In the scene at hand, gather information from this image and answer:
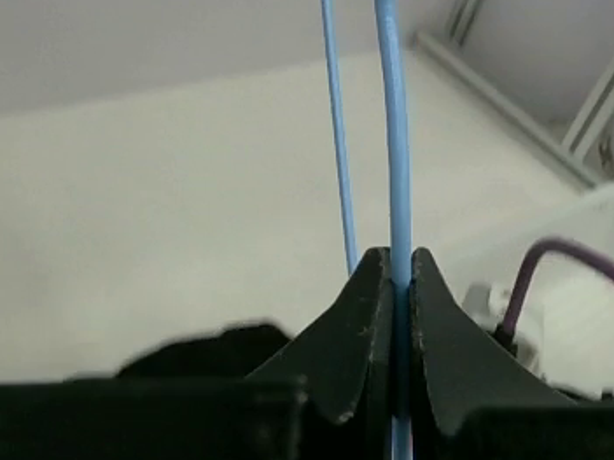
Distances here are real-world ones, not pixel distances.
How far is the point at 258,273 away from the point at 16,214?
22.4cm

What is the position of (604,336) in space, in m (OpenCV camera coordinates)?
(0.317, 0.115, 0.705)

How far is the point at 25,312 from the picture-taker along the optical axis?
1.930ft

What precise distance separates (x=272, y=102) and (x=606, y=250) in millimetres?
444

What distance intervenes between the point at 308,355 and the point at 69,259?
580 mm

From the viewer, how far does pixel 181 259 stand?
2.164 feet

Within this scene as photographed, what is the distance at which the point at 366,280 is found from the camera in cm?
12.2

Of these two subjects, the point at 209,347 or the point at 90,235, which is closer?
the point at 209,347

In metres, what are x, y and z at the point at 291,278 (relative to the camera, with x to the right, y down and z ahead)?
(-0.014, 0.047, 0.673)

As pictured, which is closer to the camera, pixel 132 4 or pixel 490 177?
pixel 132 4

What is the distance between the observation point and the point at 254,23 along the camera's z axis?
0.84 m

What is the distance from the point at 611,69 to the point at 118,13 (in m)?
0.57

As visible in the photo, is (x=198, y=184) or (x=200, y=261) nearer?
(x=200, y=261)

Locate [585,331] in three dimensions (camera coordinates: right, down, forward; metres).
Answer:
(0.295, 0.109, 0.704)

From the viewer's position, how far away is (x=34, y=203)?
66.8 centimetres

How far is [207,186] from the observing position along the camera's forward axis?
735 millimetres

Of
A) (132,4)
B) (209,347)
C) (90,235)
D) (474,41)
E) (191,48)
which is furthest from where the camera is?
(474,41)

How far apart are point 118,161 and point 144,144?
0.134ft

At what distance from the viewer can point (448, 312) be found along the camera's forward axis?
0.342 feet

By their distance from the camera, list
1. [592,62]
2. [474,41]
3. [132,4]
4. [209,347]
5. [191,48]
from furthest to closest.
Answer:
[474,41]
[592,62]
[191,48]
[132,4]
[209,347]

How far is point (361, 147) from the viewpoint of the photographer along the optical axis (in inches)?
33.12

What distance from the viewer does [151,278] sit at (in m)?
0.64

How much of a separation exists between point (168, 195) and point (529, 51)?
59.0 centimetres
